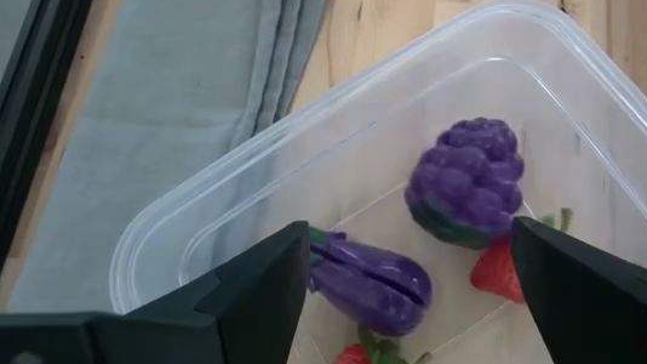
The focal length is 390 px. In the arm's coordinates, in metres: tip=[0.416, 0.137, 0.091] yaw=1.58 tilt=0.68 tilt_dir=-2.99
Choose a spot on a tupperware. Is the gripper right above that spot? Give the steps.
Tupperware: at (590, 170)
Spot straight below the gripper: (413, 259)
Error right in the picture ≈ 0.091 m
Error up in the picture ≈ 0.045 m
Picture right, in the arm's axes = (cos(yaw), sin(yaw)) = (cos(1.58), sin(1.58)) = (-0.009, 1.000)
Picture up, in the arm's axes = (-sin(yaw), cos(yaw)) = (-1.000, -0.009)
Move = error right × picture right + error up × picture up = 0.091 × (-0.009, 1.000) + 0.045 × (-1.000, -0.009) = (-0.046, 0.091) m
Goal = tip + move = (0.416, 0.137) + (-0.046, 0.091) = (0.370, 0.228) m
Length of the move = √((-0.046)² + 0.091²) = 0.102 m
Lined up (within 0.02 m)? 0.102 ≥ 0.02, so no
